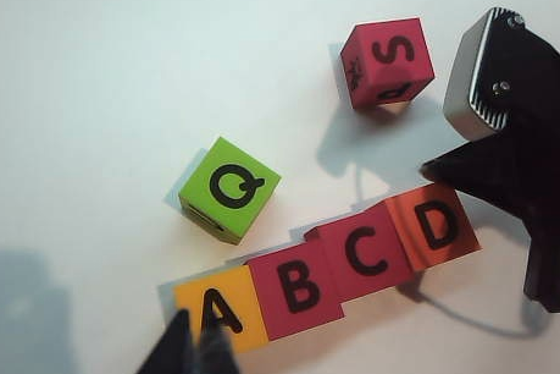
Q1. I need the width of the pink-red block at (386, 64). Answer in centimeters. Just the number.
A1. 6.9

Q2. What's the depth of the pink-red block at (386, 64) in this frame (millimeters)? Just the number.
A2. 408

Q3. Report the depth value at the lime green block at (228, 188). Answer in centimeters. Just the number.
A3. 37.1

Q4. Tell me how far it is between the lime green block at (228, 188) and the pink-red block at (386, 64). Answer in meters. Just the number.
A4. 0.148

